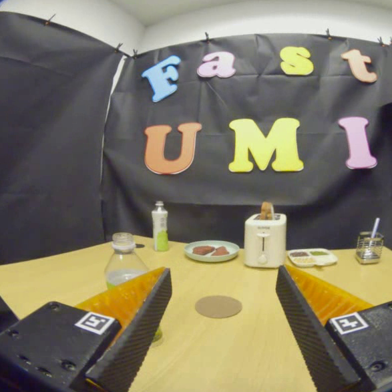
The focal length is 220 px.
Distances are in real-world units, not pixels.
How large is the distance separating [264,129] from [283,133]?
0.311 feet

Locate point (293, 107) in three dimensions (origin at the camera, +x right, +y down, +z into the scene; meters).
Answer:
(0.460, -0.487, 0.873)

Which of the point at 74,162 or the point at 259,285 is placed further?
the point at 74,162

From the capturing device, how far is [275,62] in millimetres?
881

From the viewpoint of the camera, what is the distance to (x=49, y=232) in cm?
82.9

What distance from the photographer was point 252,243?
617 millimetres

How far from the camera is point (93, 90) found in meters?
1.038

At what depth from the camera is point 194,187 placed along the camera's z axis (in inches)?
39.66

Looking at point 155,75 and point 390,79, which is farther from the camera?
point 155,75

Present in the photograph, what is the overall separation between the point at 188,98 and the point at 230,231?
32.43 inches

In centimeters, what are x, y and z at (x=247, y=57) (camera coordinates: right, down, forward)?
(25.6, -89.6, 94.0)

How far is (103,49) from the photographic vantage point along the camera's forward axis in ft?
3.363

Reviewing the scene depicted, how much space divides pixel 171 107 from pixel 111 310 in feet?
3.898

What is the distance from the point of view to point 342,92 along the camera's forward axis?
751mm

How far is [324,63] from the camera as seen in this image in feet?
2.560

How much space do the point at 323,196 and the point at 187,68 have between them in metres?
1.126
